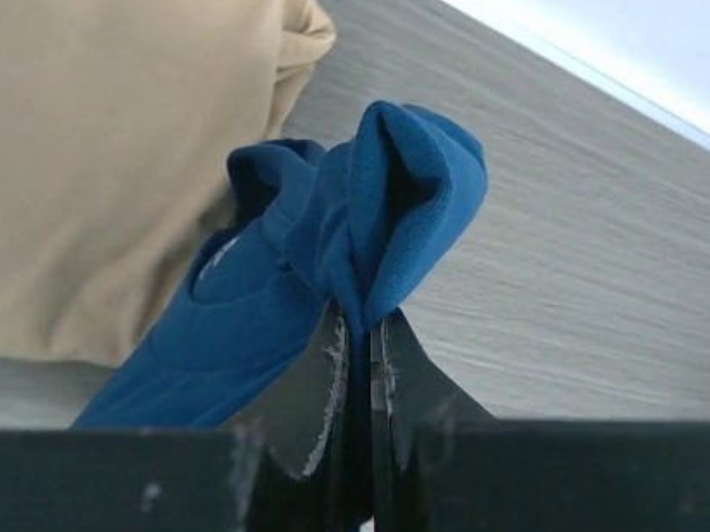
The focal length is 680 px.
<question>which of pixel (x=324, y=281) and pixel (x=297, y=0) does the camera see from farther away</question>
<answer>pixel (x=297, y=0)</answer>
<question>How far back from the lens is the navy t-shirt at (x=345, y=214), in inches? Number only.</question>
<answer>5.6</answer>
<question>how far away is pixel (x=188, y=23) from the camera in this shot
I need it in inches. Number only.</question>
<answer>12.6</answer>
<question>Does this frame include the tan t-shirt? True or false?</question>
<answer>True</answer>
